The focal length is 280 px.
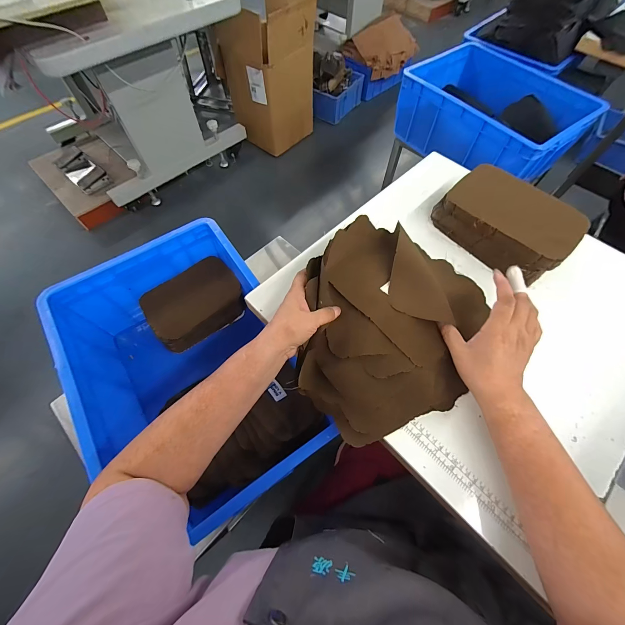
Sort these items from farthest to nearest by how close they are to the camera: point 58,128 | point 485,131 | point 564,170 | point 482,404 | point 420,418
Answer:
point 564,170, point 58,128, point 485,131, point 420,418, point 482,404

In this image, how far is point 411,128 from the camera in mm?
1004

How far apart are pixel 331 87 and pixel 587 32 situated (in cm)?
124.5

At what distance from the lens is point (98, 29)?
875 millimetres

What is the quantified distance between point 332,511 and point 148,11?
64.67 inches

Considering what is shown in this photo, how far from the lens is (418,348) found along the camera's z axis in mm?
381

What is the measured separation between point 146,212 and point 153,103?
553mm

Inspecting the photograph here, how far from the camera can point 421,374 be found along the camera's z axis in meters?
0.368

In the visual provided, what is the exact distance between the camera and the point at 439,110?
35.21 inches

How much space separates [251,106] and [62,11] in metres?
0.952

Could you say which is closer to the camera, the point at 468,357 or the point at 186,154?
the point at 468,357

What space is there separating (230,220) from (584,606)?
2006 millimetres

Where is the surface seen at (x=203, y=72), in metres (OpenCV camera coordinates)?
(-0.761, -1.665, 1.954)

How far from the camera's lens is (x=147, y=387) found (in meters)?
0.632

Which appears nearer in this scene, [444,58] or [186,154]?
[444,58]

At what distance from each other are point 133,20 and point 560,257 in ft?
4.811

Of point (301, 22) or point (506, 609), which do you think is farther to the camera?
point (301, 22)

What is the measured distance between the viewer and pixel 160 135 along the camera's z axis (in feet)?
4.235

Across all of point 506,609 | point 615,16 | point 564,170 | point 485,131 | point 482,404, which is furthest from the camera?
point 564,170

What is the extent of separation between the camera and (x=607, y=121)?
1609 mm

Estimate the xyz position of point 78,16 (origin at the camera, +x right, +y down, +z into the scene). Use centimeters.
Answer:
(-67.6, -84.9, 80.8)

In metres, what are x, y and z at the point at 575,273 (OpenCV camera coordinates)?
(0.459, -0.068, 0.496)

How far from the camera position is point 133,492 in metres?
0.275
